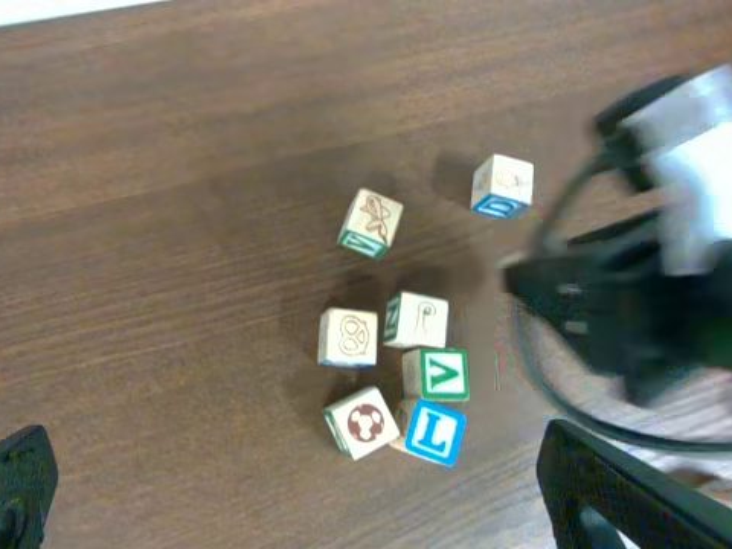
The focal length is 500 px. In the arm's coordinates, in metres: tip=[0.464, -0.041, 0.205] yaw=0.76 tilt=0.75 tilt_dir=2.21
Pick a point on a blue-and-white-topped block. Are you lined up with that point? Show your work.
Blue-and-white-topped block: at (504, 176)
Where the gripper would land if lowered straight down: (256, 432)
Error right in the image ≈ 0.160 m
Error up in the image ≈ 0.167 m
Image right, in the arm's axes = (cos(yaw), sin(yaw)) = (cos(0.76), sin(0.76)) = (0.725, 0.689)
Image up, in the arm's axes = (-sin(yaw), cos(yaw)) = (-0.689, 0.725)
Move = error right * image right + error up * image up = 0.160 * (0.725, 0.689) + 0.167 * (-0.689, 0.725) = (0.001, 0.231) m
New position = tip + move = (0.464, -0.041) + (0.001, 0.231) = (0.465, 0.190) m
Length of the move = sqrt(0.001^2 + 0.231^2) = 0.231 m
Lined up (within 0.02 m)? 0.231 >= 0.02, so no
